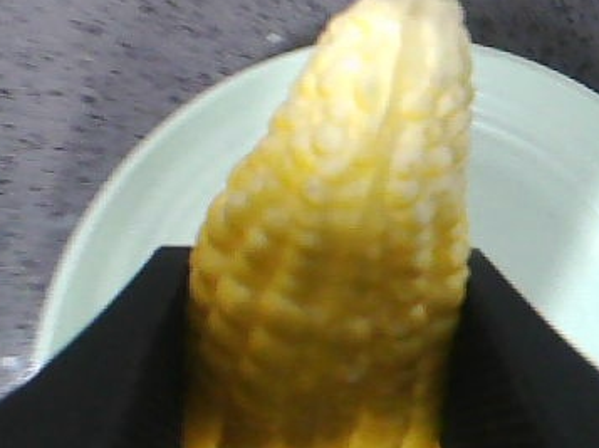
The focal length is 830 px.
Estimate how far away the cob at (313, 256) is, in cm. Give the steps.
True size ≈ 3.4 cm
Edges: (197, 245), (465, 272)
Apparent size = √((465 − 197)² + (272 − 245)²) = 269 px
Depth = focal length × true size ÷ apparent size = 830 × 3.4 ÷ 269 = 10.5 cm
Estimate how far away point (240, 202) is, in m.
0.103
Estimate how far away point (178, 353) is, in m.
0.103
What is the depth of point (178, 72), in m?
0.257
